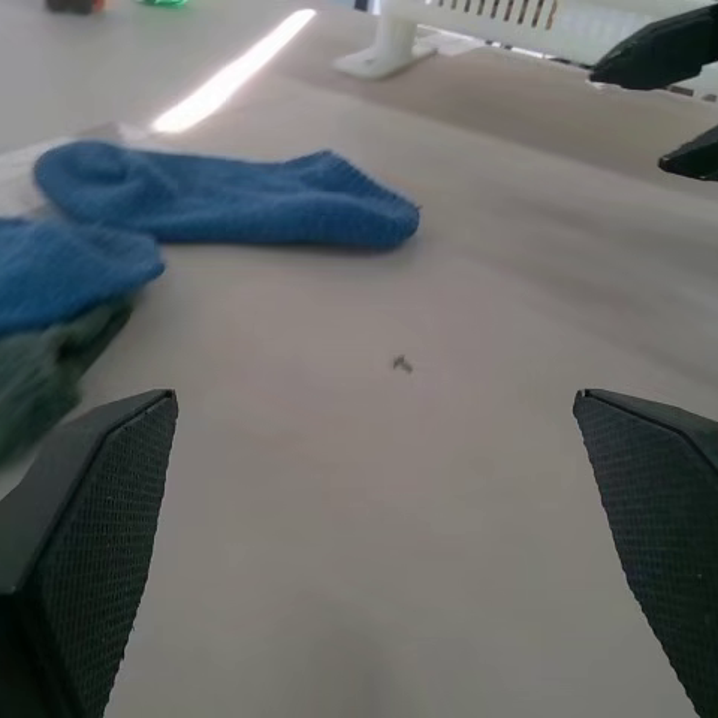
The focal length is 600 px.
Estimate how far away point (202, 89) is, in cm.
40.8
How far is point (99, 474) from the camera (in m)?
0.071
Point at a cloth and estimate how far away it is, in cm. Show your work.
Position in the image: (180, 198)
Edges: (41, 187), (412, 204)
Size in the image = sqrt((412 - 41)^2 + (204 - 187)^2) = 371 px
Real size ≈ 17.0 cm
Depth = focal length * real size / size in the image = 600 * 17.0 / 371 = 27.5 cm
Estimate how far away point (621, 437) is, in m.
0.088
